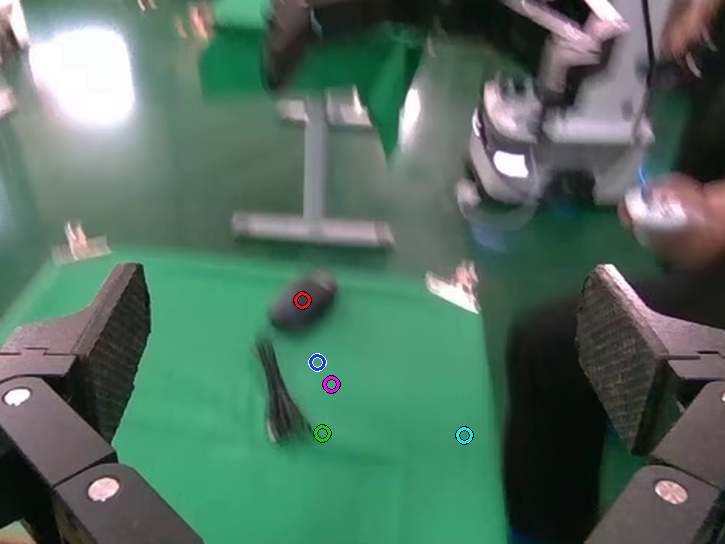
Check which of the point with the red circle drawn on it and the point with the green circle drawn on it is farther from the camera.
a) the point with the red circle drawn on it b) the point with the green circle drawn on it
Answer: a
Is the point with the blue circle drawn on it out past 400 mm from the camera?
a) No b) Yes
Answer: b
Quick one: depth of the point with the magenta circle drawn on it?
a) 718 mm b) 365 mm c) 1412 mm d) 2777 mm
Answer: a
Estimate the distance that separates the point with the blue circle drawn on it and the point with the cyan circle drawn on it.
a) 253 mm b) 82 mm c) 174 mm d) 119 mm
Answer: c
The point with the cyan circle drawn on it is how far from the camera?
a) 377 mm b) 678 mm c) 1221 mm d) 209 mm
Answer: b
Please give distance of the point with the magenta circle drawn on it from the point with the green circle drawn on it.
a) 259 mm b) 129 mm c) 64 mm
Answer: c
